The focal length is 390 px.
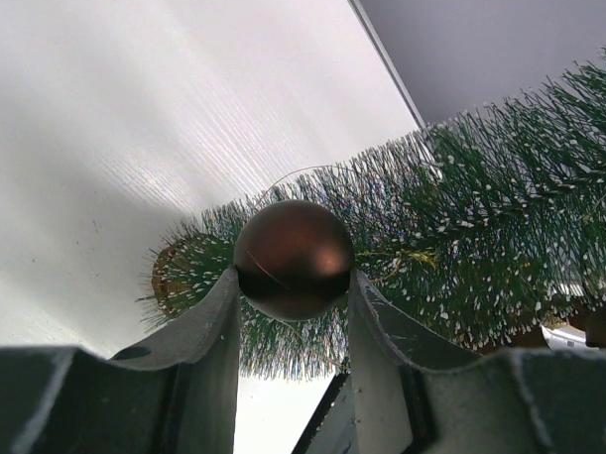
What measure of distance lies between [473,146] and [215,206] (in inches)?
10.40

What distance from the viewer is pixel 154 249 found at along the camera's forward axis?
0.336 meters

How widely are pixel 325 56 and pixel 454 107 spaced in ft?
0.839

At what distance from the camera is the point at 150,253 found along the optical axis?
1.094 feet

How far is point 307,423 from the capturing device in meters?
0.438

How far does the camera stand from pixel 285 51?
1.430ft

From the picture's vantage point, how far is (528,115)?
14.7cm

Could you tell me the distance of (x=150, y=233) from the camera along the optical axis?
0.334 m

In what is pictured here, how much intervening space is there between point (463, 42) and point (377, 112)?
155mm

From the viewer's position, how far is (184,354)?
0.074m

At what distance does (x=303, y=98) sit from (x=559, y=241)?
1.170 feet

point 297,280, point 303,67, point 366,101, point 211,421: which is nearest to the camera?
point 211,421

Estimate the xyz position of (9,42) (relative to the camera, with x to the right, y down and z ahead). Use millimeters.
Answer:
(-210, -132, 278)

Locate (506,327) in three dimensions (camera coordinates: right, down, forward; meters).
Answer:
(0.086, 0.042, 0.161)

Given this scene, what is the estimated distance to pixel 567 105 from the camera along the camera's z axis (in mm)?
141

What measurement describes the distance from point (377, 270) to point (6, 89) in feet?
0.943

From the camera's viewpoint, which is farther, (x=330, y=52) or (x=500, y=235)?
(x=330, y=52)

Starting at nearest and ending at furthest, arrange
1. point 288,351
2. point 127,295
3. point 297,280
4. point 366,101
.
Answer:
point 297,280
point 288,351
point 127,295
point 366,101

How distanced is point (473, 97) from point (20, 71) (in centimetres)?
56.5

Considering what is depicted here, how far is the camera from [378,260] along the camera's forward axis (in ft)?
0.622

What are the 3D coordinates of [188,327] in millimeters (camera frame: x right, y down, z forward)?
(-27, 24, 91)

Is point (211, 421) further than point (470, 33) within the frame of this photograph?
No

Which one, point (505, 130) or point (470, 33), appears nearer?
point (505, 130)
